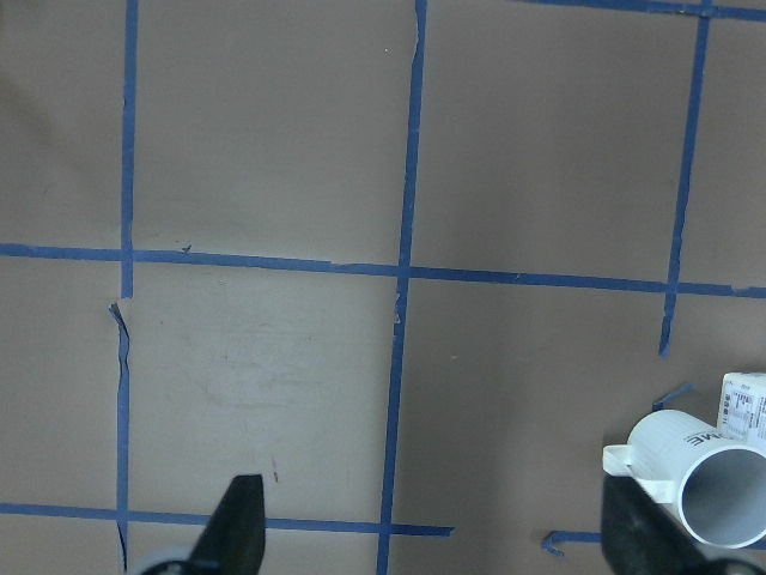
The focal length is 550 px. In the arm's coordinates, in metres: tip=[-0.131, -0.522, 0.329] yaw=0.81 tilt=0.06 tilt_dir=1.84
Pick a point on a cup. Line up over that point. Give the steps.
Cup: at (718, 492)
Going straight down, the gripper lands at: (391, 333)
Offset right in the picture ~ 0.274 m
Offset up in the picture ~ -0.140 m
Picture right, in the arm's axes = (cos(yaw), sin(yaw)) = (cos(0.81), sin(0.81)) = (0.689, 0.724)
Picture up, in the arm's axes = (-sin(yaw), cos(yaw)) = (-0.724, 0.689)
Move = offset right * picture right + offset up * picture up = 0.274 * (0.689, 0.724) + (-0.140) * (-0.724, 0.689) = (0.290, 0.102) m
New position = tip + move = (-0.131, -0.522) + (0.290, 0.102) = (0.159, -0.420) m
Distance to move = sqrt(0.290**2 + 0.102**2) = 0.307 m
Lined up to begin with (within 0.02 m)? 0.307 >= 0.02, so no
